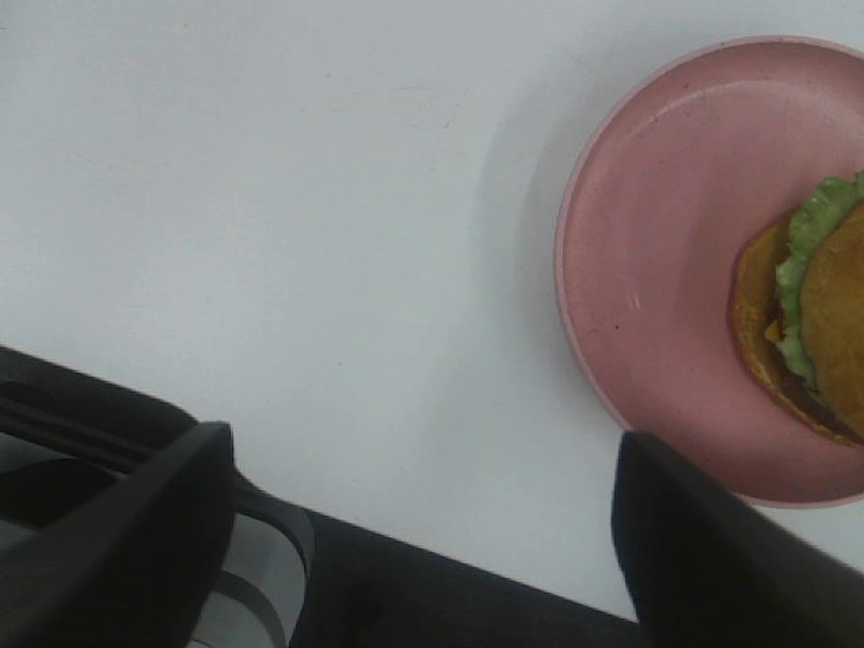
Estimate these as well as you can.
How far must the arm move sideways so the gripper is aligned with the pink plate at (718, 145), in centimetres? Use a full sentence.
The sideways correction needed to align the end effector with the pink plate at (718, 145) is 13.6cm to the right.
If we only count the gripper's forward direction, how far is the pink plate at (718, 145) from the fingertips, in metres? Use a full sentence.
The approach depth from the fingertips to the pink plate at (718, 145) is about 0.213m.
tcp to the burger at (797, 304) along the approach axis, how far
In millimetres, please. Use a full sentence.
Projected onto the approach axis, the distance from the fingertips to the burger at (797, 304) comes to 140mm.
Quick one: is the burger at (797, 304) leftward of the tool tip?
no
